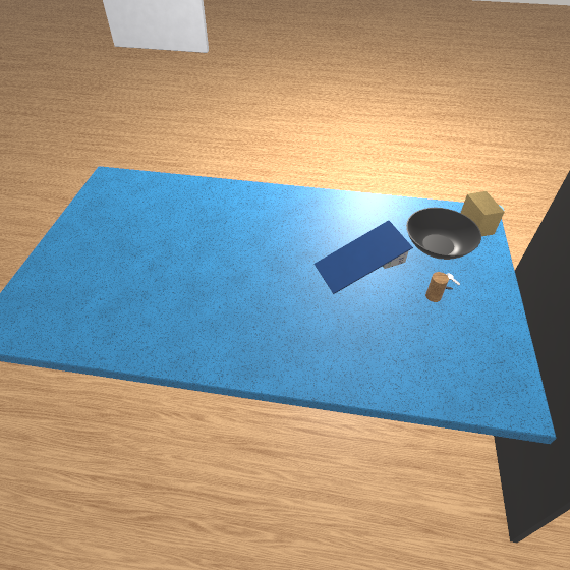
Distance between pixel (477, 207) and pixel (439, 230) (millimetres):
109
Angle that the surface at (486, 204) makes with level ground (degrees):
0
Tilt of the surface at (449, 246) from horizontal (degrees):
1
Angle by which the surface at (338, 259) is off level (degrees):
21
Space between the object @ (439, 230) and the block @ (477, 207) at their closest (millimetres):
18
